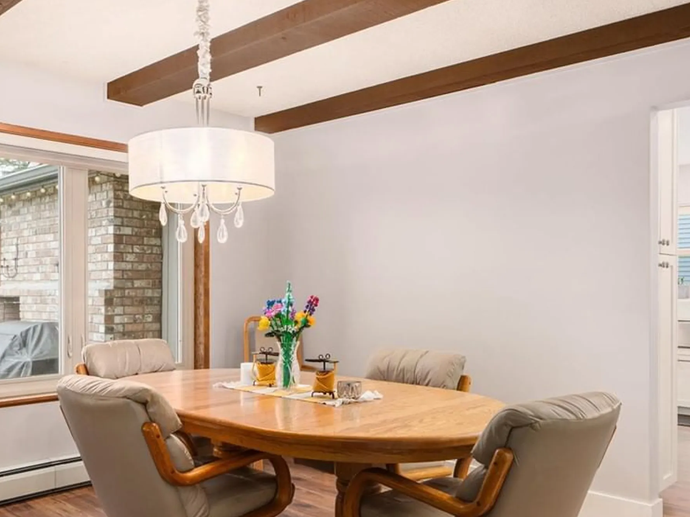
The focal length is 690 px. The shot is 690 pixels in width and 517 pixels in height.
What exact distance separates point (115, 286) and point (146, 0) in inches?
81.9

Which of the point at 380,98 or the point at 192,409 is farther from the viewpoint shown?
the point at 380,98

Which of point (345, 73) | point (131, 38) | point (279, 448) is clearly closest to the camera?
point (279, 448)

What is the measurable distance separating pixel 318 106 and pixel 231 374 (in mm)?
2208

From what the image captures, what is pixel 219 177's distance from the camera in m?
2.69

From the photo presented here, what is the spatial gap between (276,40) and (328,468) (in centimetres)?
210

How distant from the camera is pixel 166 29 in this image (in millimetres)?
3416

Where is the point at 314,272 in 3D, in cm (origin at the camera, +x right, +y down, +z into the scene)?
(-24, 10, 517)

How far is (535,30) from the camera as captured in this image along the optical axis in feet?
11.9

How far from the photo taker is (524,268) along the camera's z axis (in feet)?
13.4

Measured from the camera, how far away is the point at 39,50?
12.0 feet

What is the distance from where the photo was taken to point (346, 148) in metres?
5.00

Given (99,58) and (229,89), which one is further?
(229,89)

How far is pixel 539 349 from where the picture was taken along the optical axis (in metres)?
4.00

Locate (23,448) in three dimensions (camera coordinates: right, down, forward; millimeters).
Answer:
(-1882, 1111, 3848)

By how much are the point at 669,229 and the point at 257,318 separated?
2796 mm

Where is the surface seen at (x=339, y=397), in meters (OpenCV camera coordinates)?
(-0.03, 0.57, 2.82)

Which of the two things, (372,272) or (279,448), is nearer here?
(279,448)

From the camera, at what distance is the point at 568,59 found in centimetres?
377

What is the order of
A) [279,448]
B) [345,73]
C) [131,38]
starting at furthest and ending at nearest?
[345,73]
[131,38]
[279,448]

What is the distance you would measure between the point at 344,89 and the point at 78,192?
73.8 inches

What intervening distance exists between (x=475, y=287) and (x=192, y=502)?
2.51 metres

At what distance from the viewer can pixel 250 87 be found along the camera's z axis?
4510 millimetres
